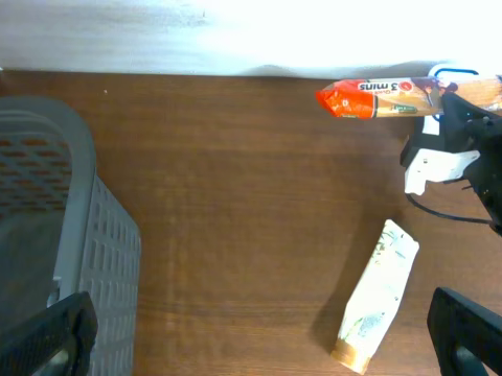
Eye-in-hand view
**What forward advance puts the fingertips level with the grey basket near (14, 156)?**
25.9 cm

**Are the gripper fingertips closer than 30 cm to the orange pasta pack near (392, 97)?**
No

**I'm aiming for the grey basket near (14, 156): left or right from here?**
Left

